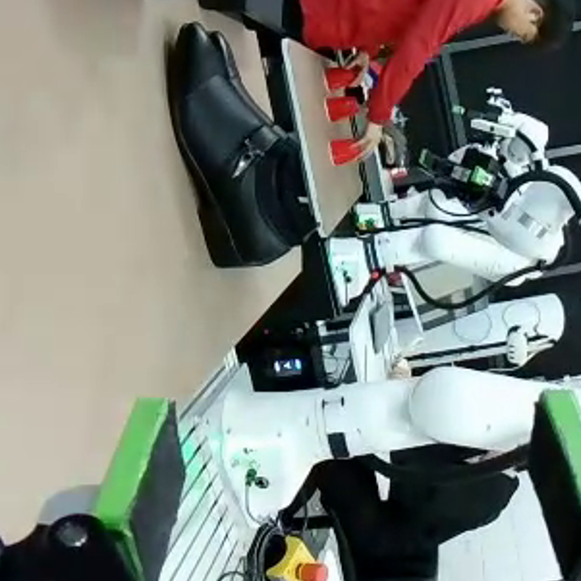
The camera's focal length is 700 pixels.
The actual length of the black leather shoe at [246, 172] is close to 262 millimeters.
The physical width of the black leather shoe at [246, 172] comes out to 107 millimeters.
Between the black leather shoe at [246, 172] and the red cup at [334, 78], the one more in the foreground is the black leather shoe.
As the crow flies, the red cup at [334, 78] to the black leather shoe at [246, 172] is 1982 millimeters.
